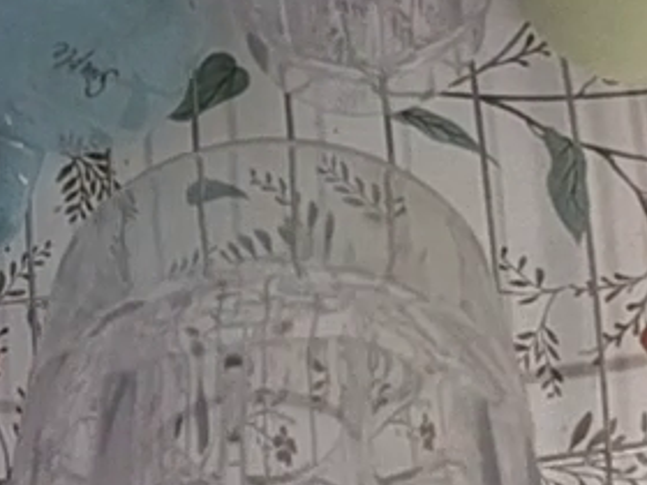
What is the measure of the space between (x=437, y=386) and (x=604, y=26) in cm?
14.8

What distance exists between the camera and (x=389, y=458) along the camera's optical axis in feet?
0.245

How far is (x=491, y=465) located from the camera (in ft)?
0.260

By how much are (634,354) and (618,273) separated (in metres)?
0.029

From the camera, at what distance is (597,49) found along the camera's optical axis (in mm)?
211

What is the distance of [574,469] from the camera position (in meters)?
0.258

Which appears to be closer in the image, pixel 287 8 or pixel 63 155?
pixel 287 8

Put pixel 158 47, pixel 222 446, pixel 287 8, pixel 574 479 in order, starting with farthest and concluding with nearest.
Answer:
pixel 574 479
pixel 158 47
pixel 287 8
pixel 222 446

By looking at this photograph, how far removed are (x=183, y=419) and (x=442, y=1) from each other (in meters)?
0.133

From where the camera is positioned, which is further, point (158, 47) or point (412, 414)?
point (158, 47)

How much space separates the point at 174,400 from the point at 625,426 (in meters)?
0.221

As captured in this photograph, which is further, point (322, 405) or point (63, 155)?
point (63, 155)

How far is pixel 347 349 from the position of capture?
0.270 ft

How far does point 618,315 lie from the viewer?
10.19 inches

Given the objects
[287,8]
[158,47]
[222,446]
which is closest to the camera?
[222,446]

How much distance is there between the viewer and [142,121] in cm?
24.0

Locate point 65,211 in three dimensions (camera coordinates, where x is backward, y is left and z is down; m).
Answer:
(-0.274, 0.093, -0.010)

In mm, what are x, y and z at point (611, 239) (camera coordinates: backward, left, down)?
(-260, -99, 0)

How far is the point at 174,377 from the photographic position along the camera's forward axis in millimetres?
79

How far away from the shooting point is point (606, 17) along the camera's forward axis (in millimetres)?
191

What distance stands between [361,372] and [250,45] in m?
0.211

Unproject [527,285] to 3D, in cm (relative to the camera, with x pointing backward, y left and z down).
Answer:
(-26.2, -6.9, 1.5)
